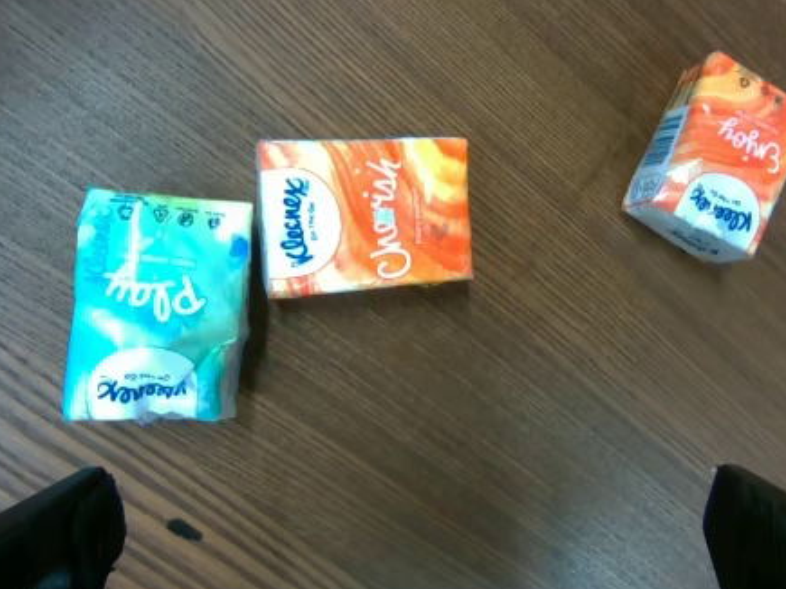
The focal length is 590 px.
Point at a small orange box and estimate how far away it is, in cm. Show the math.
Pixel: (720, 154)
Endpoints: (657, 130), (781, 189)
Span in pixels = √((781 - 657)² + (189 - 130)²) = 137 px
Real span ≈ 5.5 cm
Distance = focal length · real span / span in pixels = 590 · 5.5 / 137 = 23.7 cm
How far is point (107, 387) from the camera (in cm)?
17.1
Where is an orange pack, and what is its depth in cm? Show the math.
Pixel: (364, 215)
Endpoints: (258, 220), (468, 212)
Span in pixels = √((468 - 258)² + (220 - 212)²) = 210 px
Real span ≈ 7.1 cm
Distance = focal length · real span / span in pixels = 590 · 7.1 / 210 = 19.9 cm
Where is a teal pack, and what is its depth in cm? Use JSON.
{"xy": [158, 306], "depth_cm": 17.3}
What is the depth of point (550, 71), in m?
0.247
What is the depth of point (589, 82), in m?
0.252
